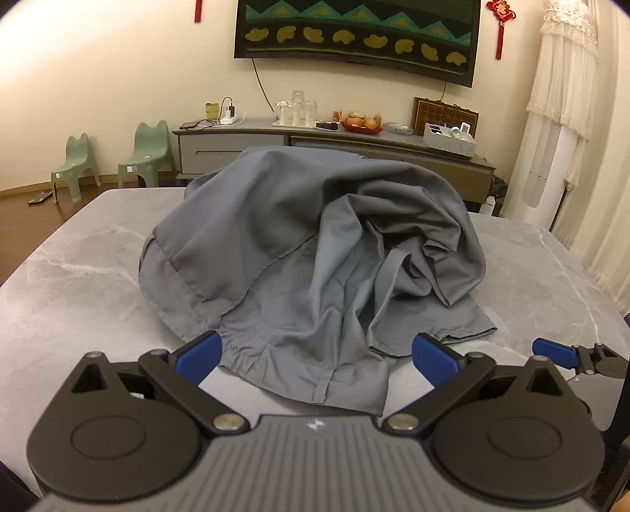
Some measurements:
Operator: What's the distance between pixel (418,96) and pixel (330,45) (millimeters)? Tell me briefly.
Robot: The distance separating pixel (418,96) and pixel (330,45) is roughly 619 millimeters.
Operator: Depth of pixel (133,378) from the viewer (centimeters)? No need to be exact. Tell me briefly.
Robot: Seen from the camera, pixel (133,378) lies at a depth of 8 centimeters.
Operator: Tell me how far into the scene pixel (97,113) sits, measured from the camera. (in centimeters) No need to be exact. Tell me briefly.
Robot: Along the camera's viewing axis, pixel (97,113) is 151 centimeters out.
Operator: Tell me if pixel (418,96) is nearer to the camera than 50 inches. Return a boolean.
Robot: false
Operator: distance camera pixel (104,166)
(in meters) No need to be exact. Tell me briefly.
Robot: Looking through the camera, pixel (104,166) is about 1.78 meters away.
